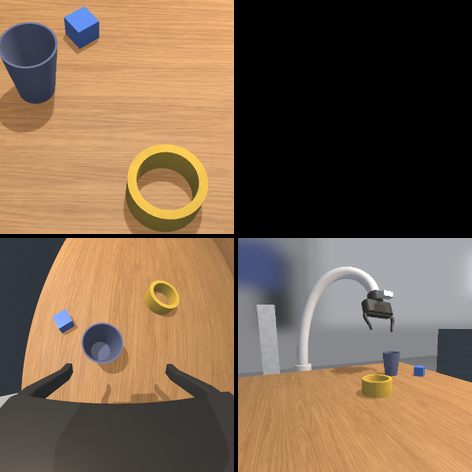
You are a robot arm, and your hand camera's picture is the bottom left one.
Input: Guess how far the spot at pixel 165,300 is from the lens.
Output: 39.3 centimeters
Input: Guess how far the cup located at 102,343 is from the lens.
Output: 33.8 centimeters
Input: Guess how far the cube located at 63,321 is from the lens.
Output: 29.5 centimeters
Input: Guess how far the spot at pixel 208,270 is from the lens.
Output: 47.8 centimeters
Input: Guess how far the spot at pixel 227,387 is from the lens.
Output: 39.6 centimeters
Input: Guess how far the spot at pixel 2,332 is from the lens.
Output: 49.5 centimeters
